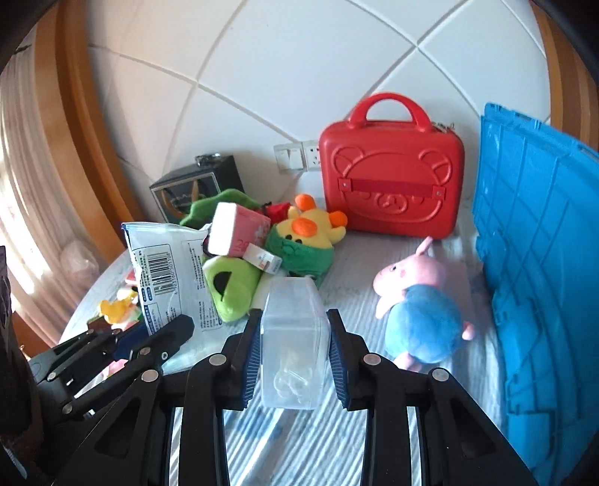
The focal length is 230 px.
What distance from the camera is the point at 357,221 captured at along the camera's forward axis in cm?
46.8

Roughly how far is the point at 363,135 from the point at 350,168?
0.227 feet

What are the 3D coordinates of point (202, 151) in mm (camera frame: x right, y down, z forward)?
(-288, -326, 632)

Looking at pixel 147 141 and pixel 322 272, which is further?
pixel 147 141

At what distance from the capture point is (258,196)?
2.324 feet

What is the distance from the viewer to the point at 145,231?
0.428ft

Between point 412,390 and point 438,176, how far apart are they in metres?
0.40

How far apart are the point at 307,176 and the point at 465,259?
462 mm

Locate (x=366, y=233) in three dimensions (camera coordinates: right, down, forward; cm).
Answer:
(16.2, -4.8, 50.0)

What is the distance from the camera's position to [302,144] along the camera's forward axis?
1.857 feet

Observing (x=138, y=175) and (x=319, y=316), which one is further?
(x=138, y=175)

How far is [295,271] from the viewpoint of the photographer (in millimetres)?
401

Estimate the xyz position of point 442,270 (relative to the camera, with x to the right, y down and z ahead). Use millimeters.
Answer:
(218, 22, 291)

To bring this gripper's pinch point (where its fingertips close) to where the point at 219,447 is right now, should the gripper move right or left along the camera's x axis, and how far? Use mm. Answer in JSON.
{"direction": "left", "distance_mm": 21}

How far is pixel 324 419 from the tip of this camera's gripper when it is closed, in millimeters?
205

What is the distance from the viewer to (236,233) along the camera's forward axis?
371 mm

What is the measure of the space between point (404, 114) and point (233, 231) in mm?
493

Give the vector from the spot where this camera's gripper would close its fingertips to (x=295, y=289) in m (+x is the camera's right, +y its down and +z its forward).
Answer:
(-0.001, -0.016, 0.012)

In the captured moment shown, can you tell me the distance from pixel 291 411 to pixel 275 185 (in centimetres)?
59.2

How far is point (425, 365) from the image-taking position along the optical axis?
0.25 metres

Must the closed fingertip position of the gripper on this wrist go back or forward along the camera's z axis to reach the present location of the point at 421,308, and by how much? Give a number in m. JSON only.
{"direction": "forward", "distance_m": 0.111}

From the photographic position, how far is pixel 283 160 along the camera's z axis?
60.5 cm

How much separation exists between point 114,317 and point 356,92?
0.75m

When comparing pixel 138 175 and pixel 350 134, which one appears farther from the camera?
pixel 138 175

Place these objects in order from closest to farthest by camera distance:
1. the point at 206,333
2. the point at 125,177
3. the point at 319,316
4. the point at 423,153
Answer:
the point at 319,316 → the point at 206,333 → the point at 423,153 → the point at 125,177

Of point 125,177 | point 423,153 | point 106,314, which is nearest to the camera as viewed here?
point 423,153

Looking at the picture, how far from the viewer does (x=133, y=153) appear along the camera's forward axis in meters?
0.66
